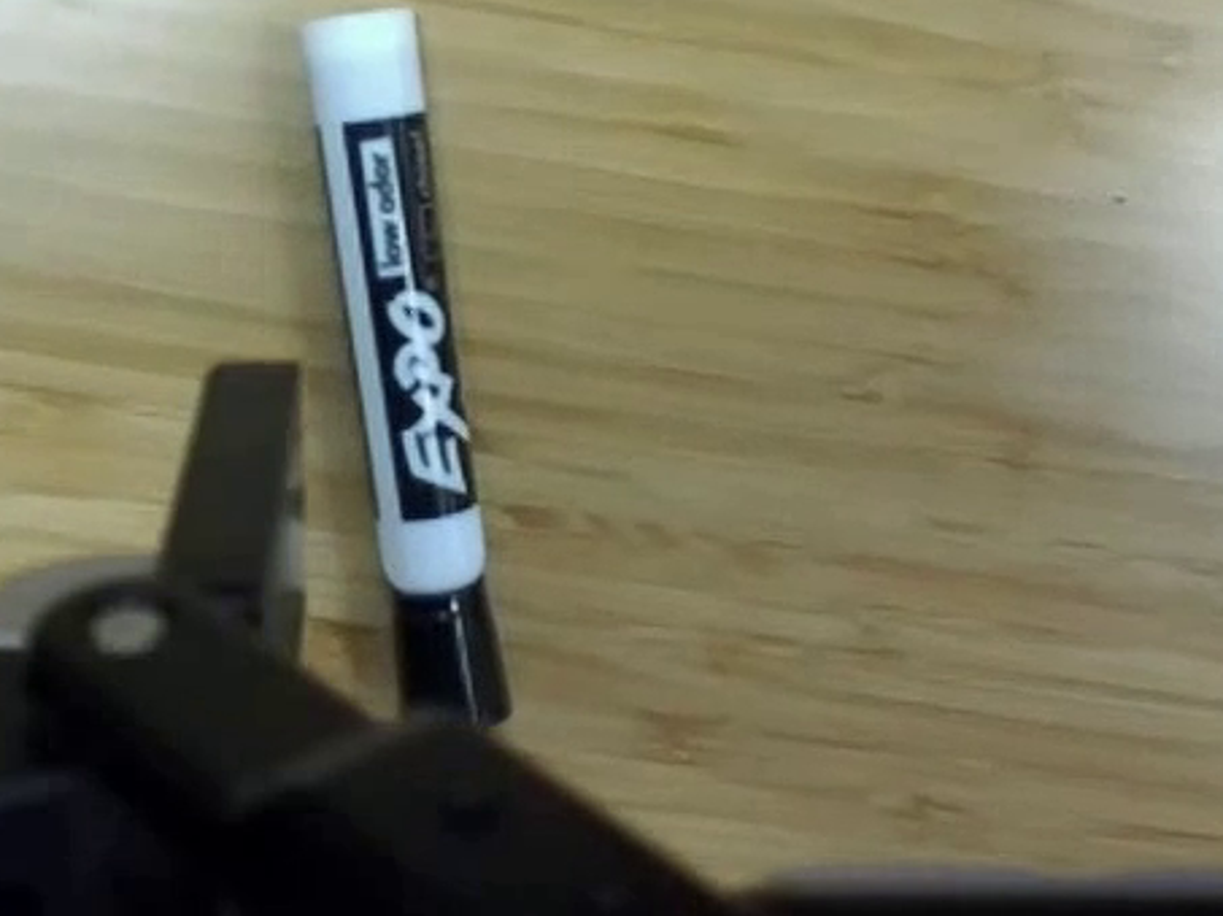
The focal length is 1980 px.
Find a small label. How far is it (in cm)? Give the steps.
Pixel: (390, 141)
Edge pixels: (381, 121), (439, 517)
Size in the image = sqrt((439 - 381)^2 + (517 - 121)^2) = 400 px
True size: about 6.1 cm
Distance = focal length * true size / size in the image = 1980 * 6.1 / 400 = 30.2 cm
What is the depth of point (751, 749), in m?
0.330
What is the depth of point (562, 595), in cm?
32.6
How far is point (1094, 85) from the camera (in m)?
0.325
